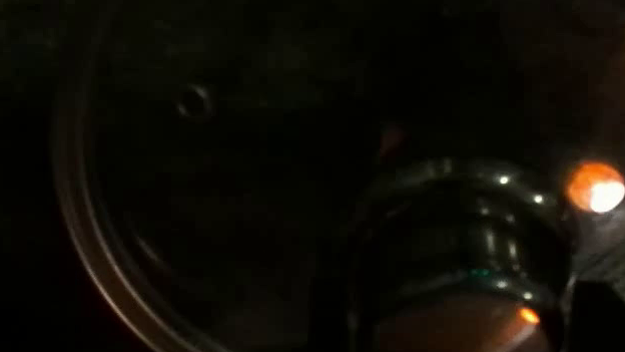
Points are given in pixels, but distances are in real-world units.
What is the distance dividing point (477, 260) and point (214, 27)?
0.08 meters

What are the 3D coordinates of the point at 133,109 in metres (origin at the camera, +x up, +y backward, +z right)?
(0.016, -0.184, -0.044)

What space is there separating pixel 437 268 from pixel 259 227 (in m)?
0.07

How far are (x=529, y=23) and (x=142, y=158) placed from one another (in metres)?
0.10

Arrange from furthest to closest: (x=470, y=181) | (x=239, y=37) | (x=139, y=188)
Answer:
(x=139, y=188), (x=239, y=37), (x=470, y=181)

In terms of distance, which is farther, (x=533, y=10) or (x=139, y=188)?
(x=139, y=188)

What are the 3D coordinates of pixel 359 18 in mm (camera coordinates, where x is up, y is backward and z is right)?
(35, -169, 10)

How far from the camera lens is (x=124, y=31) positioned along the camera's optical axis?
0.565 feet

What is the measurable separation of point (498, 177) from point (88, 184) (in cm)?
10.5

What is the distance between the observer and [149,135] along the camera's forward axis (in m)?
0.19

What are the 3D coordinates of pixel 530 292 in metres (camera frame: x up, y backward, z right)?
(-0.022, -0.137, 0.041)

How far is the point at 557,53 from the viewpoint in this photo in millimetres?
170

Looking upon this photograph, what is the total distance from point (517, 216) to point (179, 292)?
10.8cm

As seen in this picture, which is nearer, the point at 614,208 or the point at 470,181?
the point at 470,181

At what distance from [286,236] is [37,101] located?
0.239 feet

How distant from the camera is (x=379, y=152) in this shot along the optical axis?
187 millimetres

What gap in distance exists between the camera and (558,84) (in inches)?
6.84

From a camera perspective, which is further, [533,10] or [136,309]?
[136,309]

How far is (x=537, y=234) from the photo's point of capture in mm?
149

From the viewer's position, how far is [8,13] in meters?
0.17

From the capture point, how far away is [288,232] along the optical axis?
8.01 inches

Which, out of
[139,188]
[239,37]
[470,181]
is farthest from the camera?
[139,188]

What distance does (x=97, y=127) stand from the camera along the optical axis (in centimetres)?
18.7
